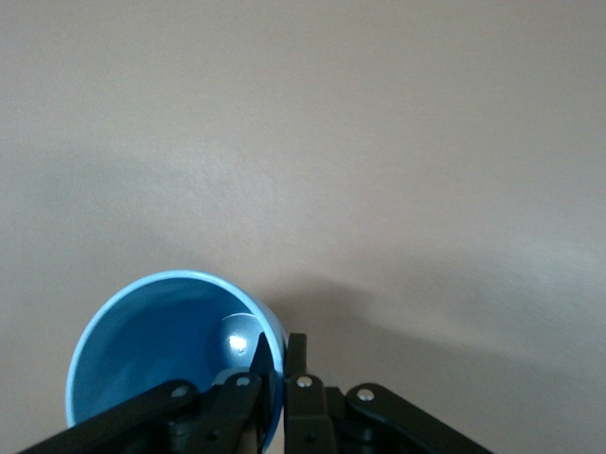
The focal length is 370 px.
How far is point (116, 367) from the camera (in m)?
0.15
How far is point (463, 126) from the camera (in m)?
0.23
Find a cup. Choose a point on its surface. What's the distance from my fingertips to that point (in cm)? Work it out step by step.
Where the fingertips would meet: at (282, 369), depth ≈ 16.4 cm
Cup: at (182, 323), depth ≈ 19.1 cm
Forward = object depth - fingertip depth = 19.1 - 16.4 = 2.7 cm
Right of the fingertips ≈ -5.4 cm
Down from the fingertips ≈ -1.4 cm
Straight-line distance = sqrt(forward^2 + right^2 + down^2) = sqrt(2.7^2 + (-5.4)^2 + (-1.4)^2) = 6.2 cm
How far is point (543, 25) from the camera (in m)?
0.23
